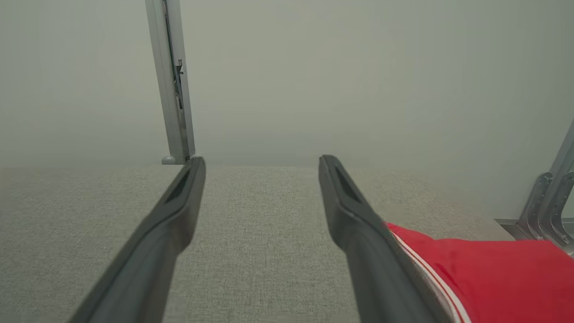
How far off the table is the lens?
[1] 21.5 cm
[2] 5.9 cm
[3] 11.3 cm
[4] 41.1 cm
1
